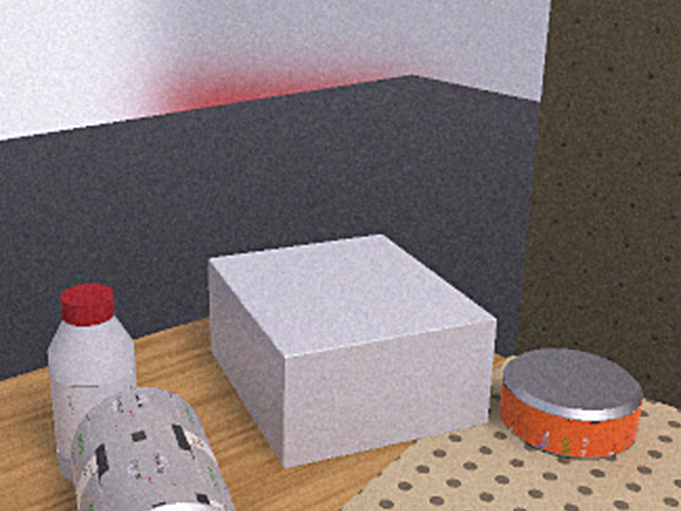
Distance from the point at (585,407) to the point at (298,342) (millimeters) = 178
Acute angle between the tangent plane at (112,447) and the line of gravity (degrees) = 60
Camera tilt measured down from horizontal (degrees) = 22
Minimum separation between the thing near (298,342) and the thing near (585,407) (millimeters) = 9
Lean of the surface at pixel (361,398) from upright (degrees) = 0
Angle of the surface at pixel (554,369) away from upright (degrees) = 90
